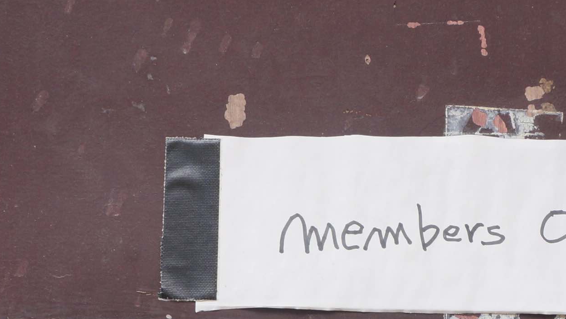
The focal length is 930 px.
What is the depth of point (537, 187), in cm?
35.6
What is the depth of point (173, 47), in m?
0.359
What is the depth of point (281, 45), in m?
0.360
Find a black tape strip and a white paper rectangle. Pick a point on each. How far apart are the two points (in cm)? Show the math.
Black tape strip: pixel (189, 219), depth ~ 35.3 cm
White paper rectangle: pixel (455, 224), depth ~ 35.5 cm
Gap across the image ~ 10.1 cm
Depth gap = 35.5 - 35.3 = 0.2 cm
Distance = sqrt(gap across the image**2 + depth gap**2) = sqrt(10.1**2 + 0.2**2) = 10.1 cm
